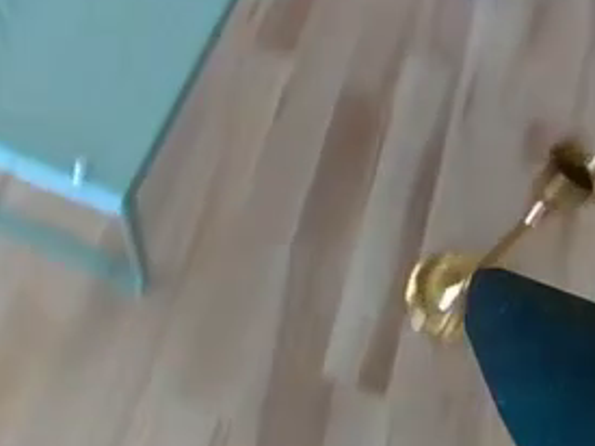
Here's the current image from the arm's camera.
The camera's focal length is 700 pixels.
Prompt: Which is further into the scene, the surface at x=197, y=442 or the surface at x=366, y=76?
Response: The surface at x=366, y=76.

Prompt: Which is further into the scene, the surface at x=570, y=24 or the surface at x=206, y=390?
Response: The surface at x=570, y=24.

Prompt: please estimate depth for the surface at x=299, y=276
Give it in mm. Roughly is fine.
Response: Approx. 517 millimeters.

